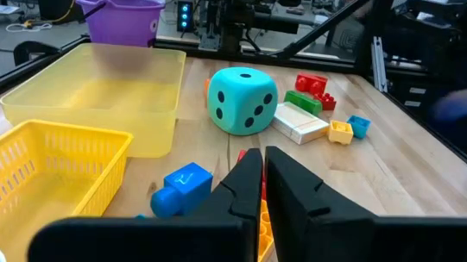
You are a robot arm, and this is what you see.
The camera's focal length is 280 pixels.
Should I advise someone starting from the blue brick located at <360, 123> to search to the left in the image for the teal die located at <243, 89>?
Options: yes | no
yes
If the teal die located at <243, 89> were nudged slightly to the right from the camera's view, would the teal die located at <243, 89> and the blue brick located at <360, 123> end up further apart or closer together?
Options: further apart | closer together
closer together
